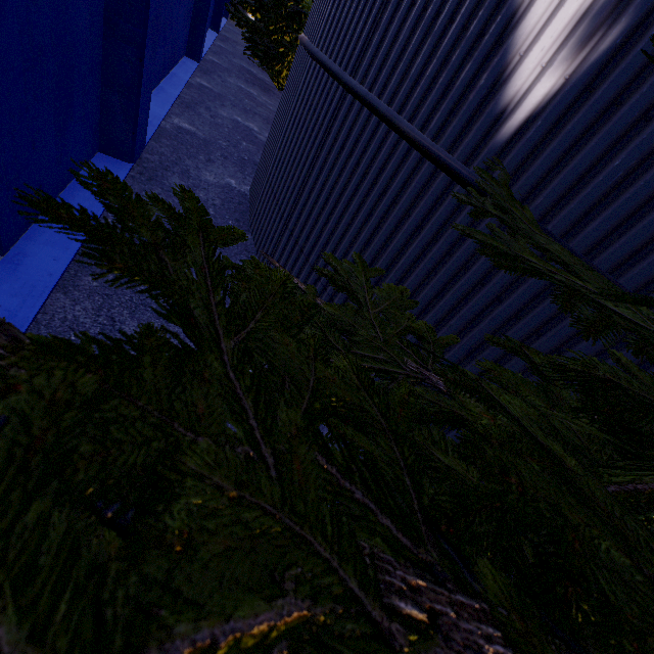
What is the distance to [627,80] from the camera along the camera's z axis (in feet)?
6.30

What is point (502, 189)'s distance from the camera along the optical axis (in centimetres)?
224

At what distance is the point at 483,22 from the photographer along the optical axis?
7.95 feet

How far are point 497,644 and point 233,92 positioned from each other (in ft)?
49.8

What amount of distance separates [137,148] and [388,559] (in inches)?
277

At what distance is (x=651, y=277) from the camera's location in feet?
6.58

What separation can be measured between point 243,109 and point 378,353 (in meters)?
12.3

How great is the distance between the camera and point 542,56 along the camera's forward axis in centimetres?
218

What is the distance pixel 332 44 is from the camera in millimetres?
3982

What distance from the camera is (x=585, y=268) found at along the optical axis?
195 centimetres

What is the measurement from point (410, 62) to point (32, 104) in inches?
143

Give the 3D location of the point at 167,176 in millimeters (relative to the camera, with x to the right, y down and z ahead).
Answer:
(-2910, -2742, 5949)

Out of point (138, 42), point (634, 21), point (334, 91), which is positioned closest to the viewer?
point (634, 21)

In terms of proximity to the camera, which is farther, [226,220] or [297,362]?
[226,220]

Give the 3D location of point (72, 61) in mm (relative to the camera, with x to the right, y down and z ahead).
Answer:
(-2930, -3047, 3758)

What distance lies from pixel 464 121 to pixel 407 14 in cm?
130

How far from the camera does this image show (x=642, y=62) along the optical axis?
1.87 m

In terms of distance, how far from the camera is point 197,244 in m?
0.85

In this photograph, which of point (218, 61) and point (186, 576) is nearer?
point (186, 576)

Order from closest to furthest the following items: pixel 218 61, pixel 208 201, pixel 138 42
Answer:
1. pixel 138 42
2. pixel 208 201
3. pixel 218 61

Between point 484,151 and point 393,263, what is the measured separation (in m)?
1.15

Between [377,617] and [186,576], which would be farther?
[377,617]

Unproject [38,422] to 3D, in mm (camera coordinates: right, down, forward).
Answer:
(-320, 106, 363)
